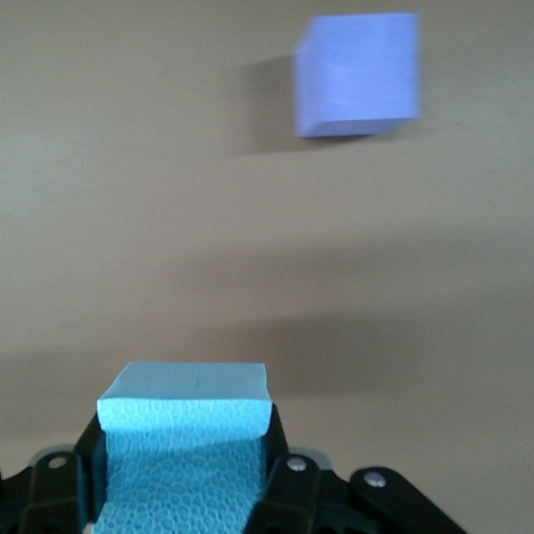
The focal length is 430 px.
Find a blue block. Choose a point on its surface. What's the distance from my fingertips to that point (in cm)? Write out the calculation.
Where the fingertips would meet: at (191, 425), depth ≈ 16.4 cm
Blue block: at (356, 61), depth ≈ 25.4 cm
Forward = object depth - fingertip depth = 25.4 - 16.4 = 9.0 cm
Right of the fingertips ≈ 9.2 cm
Down from the fingertips ≈ -18.3 cm
Distance = √(forward² + right² + down²) = √(9.0² + 9.2² + (-18.3)²) = 22.4 cm
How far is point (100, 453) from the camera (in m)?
0.13
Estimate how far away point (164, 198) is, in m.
0.32
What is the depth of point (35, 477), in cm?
11.0
